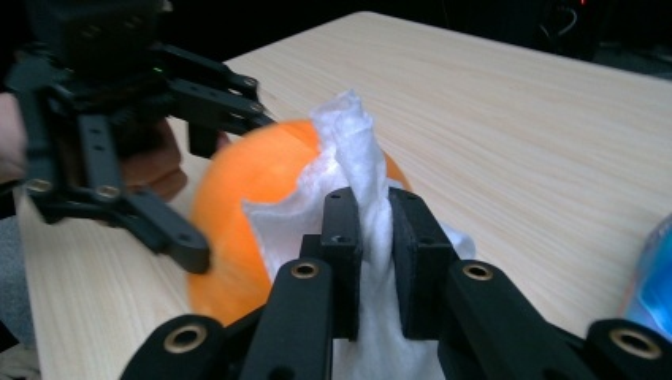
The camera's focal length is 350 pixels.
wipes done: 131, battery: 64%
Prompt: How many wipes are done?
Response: 131 wipes

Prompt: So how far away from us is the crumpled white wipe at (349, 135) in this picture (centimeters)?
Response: 12.2cm

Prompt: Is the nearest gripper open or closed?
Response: It is closed, with something pinched between its jaws.

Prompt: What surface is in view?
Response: It is a light tabletop with a wood-grain look.

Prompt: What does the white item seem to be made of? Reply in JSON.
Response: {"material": "soft cloth or tissue"}

